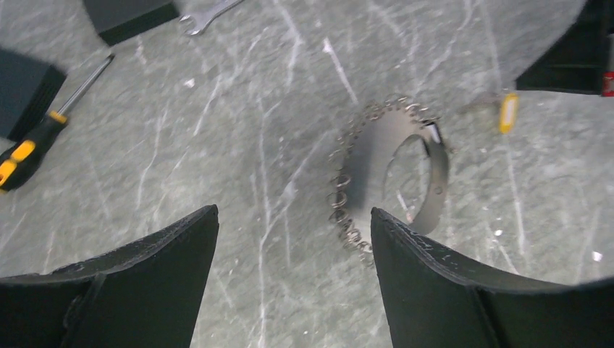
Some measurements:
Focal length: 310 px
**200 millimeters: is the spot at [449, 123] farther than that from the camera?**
yes

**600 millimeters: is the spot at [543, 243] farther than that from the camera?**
no

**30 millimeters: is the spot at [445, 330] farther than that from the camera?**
yes

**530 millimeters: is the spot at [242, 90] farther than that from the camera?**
no

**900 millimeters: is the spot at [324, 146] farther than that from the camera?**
no

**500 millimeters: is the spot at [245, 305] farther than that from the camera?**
no

